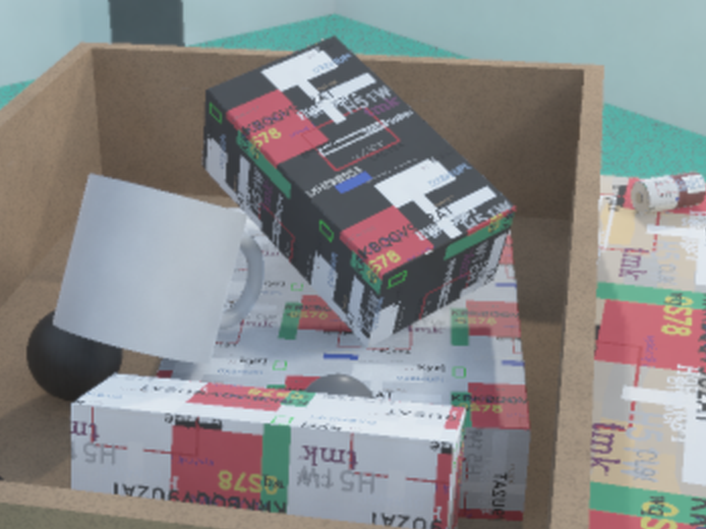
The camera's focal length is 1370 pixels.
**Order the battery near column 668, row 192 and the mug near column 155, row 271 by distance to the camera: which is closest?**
The mug is closer.

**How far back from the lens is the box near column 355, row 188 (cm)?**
Depth: 74.4 cm.

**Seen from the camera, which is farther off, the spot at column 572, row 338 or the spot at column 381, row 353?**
The spot at column 381, row 353 is deeper.

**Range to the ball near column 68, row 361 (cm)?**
The ball near column 68, row 361 sits about 77.4 cm away.

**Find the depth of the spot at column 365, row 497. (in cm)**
57.9 cm, roughly.

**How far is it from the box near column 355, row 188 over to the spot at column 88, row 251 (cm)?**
Close to 15.2 cm.

